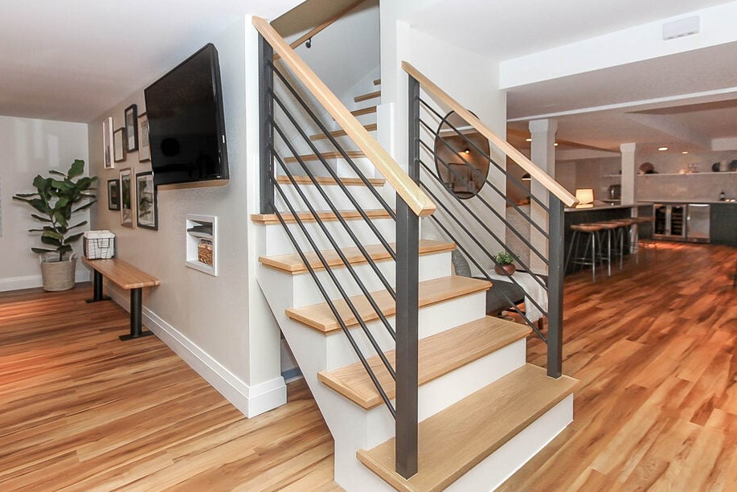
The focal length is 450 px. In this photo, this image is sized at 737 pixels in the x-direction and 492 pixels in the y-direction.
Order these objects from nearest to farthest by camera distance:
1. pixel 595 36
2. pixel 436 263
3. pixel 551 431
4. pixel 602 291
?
pixel 551 431
pixel 436 263
pixel 595 36
pixel 602 291

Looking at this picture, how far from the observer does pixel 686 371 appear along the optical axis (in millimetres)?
2974

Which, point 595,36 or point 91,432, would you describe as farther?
point 595,36

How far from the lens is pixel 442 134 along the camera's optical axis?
12.1ft

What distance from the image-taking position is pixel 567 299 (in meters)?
4.92

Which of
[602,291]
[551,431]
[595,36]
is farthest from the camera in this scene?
[602,291]

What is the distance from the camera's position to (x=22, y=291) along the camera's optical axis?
223 inches

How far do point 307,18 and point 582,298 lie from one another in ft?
13.2

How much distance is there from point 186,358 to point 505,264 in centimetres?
250

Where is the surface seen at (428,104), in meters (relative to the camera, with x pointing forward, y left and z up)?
(3.25, -0.44, 1.04)

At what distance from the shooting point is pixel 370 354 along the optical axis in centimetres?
201

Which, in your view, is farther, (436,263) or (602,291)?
(602,291)

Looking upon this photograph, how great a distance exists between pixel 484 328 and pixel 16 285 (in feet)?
20.1

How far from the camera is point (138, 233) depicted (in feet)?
13.8

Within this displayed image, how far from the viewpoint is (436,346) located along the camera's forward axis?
2173 mm

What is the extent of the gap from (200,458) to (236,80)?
1.93 m

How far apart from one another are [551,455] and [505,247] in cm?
119

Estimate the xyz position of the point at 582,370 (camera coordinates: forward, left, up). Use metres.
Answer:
(3.01, -1.45, -0.84)

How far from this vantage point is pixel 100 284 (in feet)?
16.8

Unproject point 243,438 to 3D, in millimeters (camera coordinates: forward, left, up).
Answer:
(2263, 635, -975)

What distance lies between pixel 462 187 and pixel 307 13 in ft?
6.08

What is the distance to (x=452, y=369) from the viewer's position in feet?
6.37

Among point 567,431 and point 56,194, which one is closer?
point 567,431
